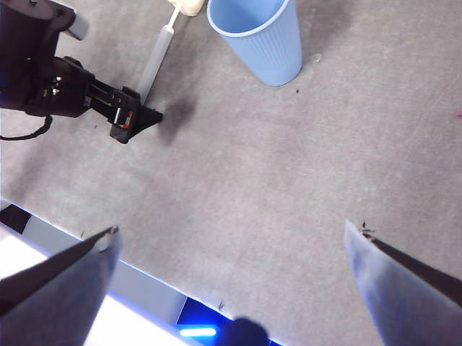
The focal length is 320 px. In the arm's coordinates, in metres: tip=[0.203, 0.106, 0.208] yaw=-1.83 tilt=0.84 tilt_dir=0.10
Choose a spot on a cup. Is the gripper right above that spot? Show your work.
Cup: pixel (260, 39)
Going straight down, the gripper lands at: (311, 277)
Gap right in the picture ~ -0.012 m
Gap up in the picture ~ 0.195 m
Picture right, in the arm's axes = (cos(yaw), sin(yaw)) = (cos(-1.83), sin(-1.83)) = (-0.256, -0.967)
Picture up, in the arm's axes = (-sin(yaw), cos(yaw)) = (0.967, -0.256)
Move = gap right * picture right + gap up * picture up = -0.012 * (-0.256, -0.967) + 0.195 * (0.967, -0.256) = (0.192, -0.038) m
Target = tip + move = (0.203, 0.106) + (0.192, -0.038) = (0.395, 0.068) m
Distance to move = sqrt(0.192**2 + (-0.038)**2) = 0.196 m
Lined up (within 0.02 m)? 0.196 >= 0.02, so no
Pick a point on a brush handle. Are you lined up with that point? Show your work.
Brush handle: pixel (156, 61)
Going straight down, the gripper lands at: (311, 277)
Gap right in the picture ~ -0.188 m
Gap up in the picture ~ 0.293 m
Picture right, in the arm's axes = (cos(yaw), sin(yaw)) = (cos(-1.83), sin(-1.83)) = (-0.256, -0.967)
Picture up, in the arm's axes = (-sin(yaw), cos(yaw)) = (0.967, -0.256)
Move = gap right * picture right + gap up * picture up = -0.188 * (-0.256, -0.967) + 0.293 * (0.967, -0.256) = (0.331, 0.107) m
Target = tip + move = (0.203, 0.106) + (0.331, 0.107) = (0.534, 0.213) m
Distance to move = sqrt(0.331**2 + 0.107**2) = 0.348 m
Lined up (within 0.02 m)? 0.348 >= 0.02, so no
